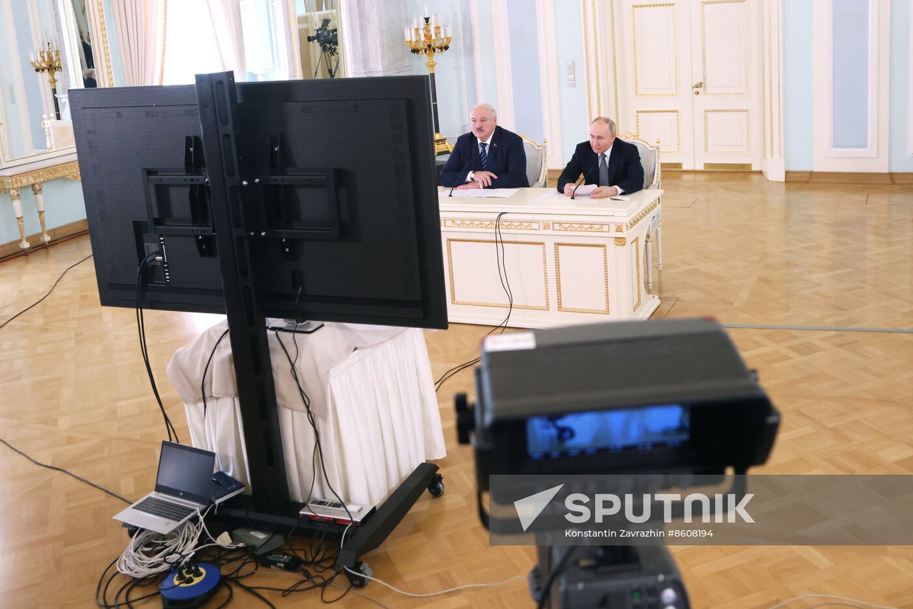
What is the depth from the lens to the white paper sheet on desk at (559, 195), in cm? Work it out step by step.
Edges: (543, 193), (589, 194)
Actual span across the line of sight: about 30.1 cm
Apparent span = sqrt((589 - 543)^2 + (194 - 193)^2) = 46 px
Focal length: about 890 px
Depth = focal length * actual span / apparent span = 890 * 30.1 / 46 = 582.4 cm
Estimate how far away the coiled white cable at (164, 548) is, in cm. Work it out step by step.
Edges: (117, 559), (199, 543)
Actual span across the line of sight: about 32.8 cm
Apparent span = sqrt((199 - 117)^2 + (559 - 543)^2) = 84 px
Depth = focal length * actual span / apparent span = 890 * 32.8 / 84 = 347.5 cm
